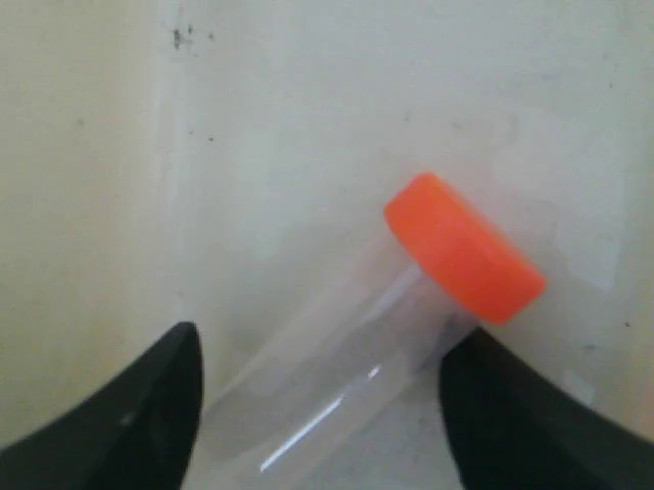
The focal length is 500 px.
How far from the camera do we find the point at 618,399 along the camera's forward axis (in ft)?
0.373

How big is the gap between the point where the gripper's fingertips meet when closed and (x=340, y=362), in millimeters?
9

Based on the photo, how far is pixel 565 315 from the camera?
11.3 cm

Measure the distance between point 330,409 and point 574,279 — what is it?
0.066 m

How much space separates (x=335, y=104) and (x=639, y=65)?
6.3 cm

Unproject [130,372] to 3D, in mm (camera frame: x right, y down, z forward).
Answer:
(-35, 27, 91)

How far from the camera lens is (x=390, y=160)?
117 mm

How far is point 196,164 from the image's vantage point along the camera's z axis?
0.417 ft

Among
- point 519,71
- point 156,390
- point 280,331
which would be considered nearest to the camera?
point 156,390

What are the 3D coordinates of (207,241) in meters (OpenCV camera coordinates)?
(-0.030, 0.005, 0.130)

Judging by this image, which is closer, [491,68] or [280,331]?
[491,68]

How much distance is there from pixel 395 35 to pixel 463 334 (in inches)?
2.67

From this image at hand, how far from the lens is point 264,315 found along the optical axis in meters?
0.131

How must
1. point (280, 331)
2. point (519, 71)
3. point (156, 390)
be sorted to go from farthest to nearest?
point (280, 331) > point (519, 71) > point (156, 390)

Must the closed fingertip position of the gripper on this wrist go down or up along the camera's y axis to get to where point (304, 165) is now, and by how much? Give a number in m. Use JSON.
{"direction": "up", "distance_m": 0.046}

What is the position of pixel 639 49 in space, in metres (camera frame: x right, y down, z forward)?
(0.063, -0.035, 0.102)

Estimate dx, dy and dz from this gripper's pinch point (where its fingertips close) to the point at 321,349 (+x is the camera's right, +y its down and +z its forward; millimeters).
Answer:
(-1, 0, 8)

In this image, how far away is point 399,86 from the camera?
11.4 cm

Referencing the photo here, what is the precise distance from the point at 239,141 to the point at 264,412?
0.232 feet

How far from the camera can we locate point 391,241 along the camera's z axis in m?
0.119

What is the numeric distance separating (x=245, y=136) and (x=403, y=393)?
74mm

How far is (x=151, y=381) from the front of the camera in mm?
87

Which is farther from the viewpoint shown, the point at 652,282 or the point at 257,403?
the point at 257,403

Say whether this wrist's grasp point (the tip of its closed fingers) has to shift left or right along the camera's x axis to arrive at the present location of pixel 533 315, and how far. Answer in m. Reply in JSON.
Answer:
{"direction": "right", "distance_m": 0.048}

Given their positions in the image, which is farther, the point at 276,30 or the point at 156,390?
the point at 276,30

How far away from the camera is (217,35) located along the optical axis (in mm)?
121

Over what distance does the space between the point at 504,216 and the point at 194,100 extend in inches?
3.10
